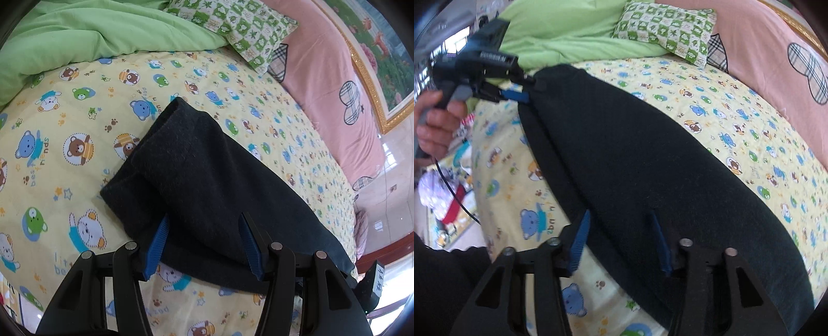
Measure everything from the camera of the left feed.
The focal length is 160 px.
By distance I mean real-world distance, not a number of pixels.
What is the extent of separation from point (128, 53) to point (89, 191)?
23.0 centimetres

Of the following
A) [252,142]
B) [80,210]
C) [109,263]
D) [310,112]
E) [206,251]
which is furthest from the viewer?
[310,112]

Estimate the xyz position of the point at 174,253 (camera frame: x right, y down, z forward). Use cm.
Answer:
(-2.4, 6.7, 12.1)

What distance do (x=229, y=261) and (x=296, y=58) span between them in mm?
613

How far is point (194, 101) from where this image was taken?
22.8 centimetres

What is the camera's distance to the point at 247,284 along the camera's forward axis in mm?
143

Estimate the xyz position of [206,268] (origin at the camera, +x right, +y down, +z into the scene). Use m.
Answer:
(0.003, 0.089, 0.129)

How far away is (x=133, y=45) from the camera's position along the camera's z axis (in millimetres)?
176

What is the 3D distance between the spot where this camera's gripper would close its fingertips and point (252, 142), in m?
0.19

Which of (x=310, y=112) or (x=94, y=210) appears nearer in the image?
(x=94, y=210)

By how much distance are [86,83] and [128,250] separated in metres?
0.19

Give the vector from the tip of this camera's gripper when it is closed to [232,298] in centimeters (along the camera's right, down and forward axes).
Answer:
(3.2, 10.2, 0.2)

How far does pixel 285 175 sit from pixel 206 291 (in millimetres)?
265

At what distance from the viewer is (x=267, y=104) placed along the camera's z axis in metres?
0.37

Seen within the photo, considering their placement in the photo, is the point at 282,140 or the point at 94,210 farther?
the point at 282,140

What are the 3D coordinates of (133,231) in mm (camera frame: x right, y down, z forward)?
(-55, 46, 112)

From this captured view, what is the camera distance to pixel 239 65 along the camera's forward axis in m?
0.38

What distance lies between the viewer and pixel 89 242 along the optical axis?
91 millimetres

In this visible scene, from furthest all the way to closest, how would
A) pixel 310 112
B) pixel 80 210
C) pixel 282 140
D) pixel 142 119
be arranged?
pixel 310 112
pixel 282 140
pixel 142 119
pixel 80 210

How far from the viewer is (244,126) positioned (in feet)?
0.90

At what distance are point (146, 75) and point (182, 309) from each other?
28.8 cm

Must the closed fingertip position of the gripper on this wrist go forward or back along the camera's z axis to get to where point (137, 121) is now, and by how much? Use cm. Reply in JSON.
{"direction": "forward", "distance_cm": 2.9}

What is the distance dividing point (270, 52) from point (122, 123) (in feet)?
1.57

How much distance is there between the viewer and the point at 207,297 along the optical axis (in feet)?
0.40

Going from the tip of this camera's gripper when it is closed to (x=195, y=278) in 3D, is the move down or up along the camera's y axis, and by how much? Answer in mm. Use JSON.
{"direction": "down", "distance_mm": 63}

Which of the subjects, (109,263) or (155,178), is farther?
(155,178)

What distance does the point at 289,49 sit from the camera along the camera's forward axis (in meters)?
0.36
